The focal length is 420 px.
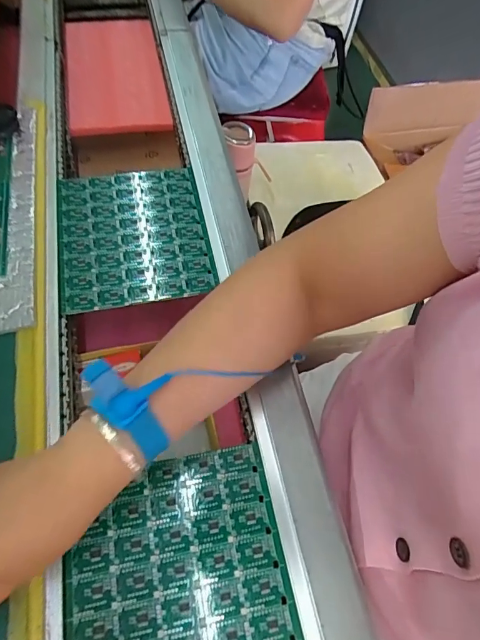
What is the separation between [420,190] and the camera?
0.857ft

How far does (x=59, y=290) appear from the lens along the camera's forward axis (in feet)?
1.306

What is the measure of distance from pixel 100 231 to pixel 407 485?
0.365 metres

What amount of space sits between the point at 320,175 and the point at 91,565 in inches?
28.59

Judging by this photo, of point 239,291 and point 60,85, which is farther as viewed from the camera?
point 60,85

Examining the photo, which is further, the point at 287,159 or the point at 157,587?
the point at 287,159

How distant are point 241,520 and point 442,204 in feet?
0.836

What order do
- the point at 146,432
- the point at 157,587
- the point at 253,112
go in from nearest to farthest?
the point at 146,432, the point at 157,587, the point at 253,112

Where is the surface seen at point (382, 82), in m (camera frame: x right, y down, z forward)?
(0.710, -1.180, 2.073)

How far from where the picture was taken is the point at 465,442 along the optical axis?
0.246 meters

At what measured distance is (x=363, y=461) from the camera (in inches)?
13.95

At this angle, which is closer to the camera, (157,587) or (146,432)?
(146,432)

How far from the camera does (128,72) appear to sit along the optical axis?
0.667 metres

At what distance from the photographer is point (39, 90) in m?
0.528

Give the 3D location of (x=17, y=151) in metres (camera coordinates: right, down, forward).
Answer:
(-0.244, -0.185, 0.459)

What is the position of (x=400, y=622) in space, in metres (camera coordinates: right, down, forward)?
(0.115, 0.216, 0.305)

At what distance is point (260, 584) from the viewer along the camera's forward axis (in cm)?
29.8

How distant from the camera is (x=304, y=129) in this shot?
3.554 feet

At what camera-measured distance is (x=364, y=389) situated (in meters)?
0.417

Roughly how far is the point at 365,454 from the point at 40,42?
0.669m

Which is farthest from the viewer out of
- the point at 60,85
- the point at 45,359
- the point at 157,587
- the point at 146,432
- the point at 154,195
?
the point at 60,85

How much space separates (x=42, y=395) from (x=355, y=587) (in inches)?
10.67
